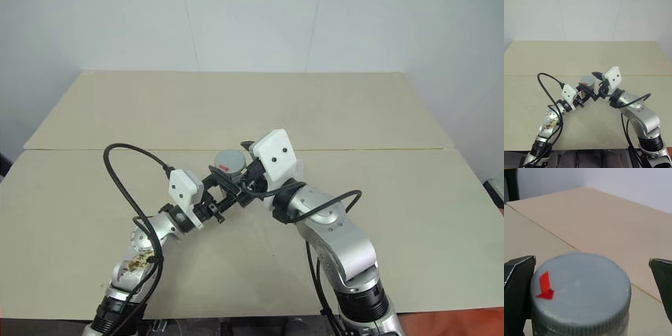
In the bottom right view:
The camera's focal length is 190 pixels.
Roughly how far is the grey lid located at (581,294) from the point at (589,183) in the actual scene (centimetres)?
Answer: Around 83.9 centimetres
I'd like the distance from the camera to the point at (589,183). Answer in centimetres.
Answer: Around 84.3 centimetres
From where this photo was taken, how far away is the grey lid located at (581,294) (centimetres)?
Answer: Around 7.3 centimetres
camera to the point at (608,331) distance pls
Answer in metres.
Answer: Around 0.070 metres
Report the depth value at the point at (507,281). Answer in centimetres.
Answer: Around 6.4 centimetres
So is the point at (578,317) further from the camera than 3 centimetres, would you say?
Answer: Yep
